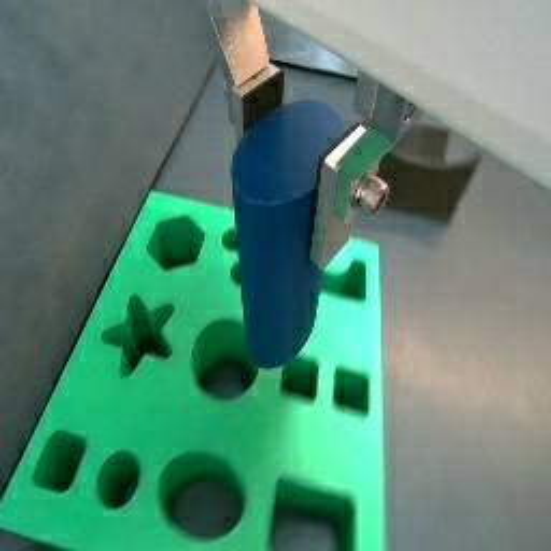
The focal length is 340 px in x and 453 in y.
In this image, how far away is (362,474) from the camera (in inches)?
8.89

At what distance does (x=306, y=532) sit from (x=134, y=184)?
340mm

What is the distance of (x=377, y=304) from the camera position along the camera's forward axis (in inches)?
11.59

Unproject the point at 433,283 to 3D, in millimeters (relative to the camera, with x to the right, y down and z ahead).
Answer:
(184, 4, 375)

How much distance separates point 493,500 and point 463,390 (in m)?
0.071

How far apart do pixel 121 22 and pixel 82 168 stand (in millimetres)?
173

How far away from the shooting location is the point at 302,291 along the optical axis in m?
0.158

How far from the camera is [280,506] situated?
25.5 centimetres

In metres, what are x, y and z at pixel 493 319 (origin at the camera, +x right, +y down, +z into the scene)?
(0.240, 0.033, 0.356)

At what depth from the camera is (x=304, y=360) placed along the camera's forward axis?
0.885 ft

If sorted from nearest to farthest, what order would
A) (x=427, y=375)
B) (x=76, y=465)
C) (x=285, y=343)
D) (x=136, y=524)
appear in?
(x=285, y=343), (x=136, y=524), (x=76, y=465), (x=427, y=375)

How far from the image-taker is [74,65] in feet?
1.174

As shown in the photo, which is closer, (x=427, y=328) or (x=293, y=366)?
(x=293, y=366)

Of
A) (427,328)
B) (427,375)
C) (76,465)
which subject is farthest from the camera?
(427,328)

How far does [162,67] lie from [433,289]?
0.429 m

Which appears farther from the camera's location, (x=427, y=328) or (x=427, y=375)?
(x=427, y=328)

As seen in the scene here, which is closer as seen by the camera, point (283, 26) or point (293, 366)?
point (293, 366)

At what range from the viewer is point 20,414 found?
26.5cm

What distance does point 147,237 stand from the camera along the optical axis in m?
0.314

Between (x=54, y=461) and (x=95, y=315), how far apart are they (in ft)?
0.275

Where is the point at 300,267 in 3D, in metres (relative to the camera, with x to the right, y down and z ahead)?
(0.013, -0.003, 0.146)

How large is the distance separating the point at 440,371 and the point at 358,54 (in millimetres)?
304

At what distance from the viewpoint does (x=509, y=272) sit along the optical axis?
391mm
